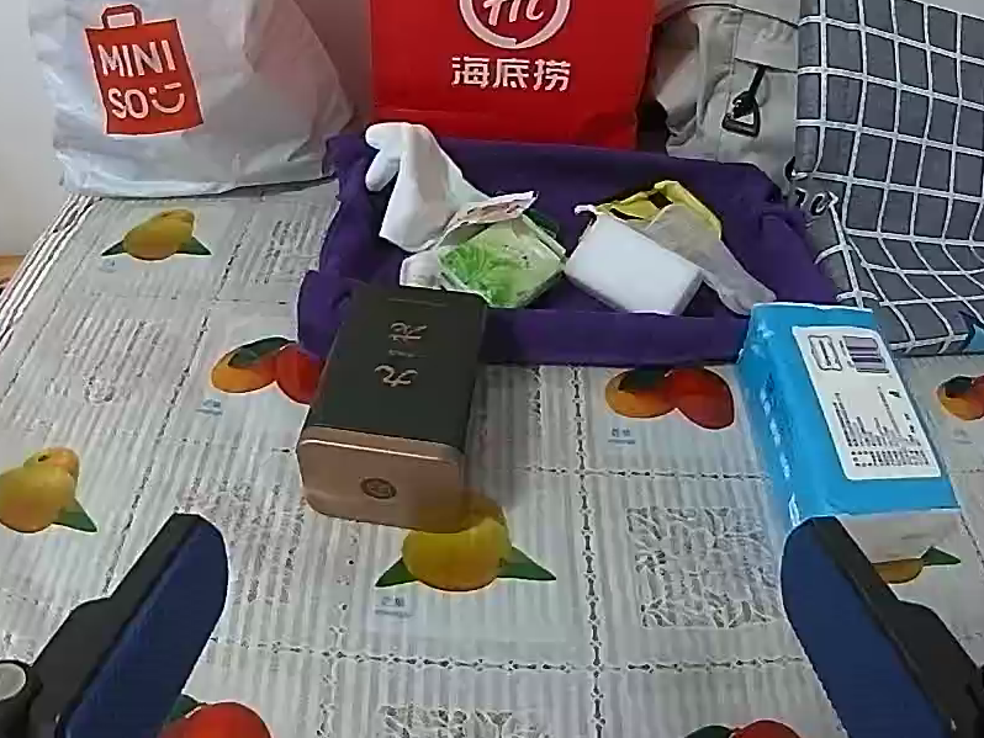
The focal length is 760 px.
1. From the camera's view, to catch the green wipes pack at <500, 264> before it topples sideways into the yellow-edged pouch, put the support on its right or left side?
right
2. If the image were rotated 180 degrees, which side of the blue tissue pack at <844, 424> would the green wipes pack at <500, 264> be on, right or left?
right
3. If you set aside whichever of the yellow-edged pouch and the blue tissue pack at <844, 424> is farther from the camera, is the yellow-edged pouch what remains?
no
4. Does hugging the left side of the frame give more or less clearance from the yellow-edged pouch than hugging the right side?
more
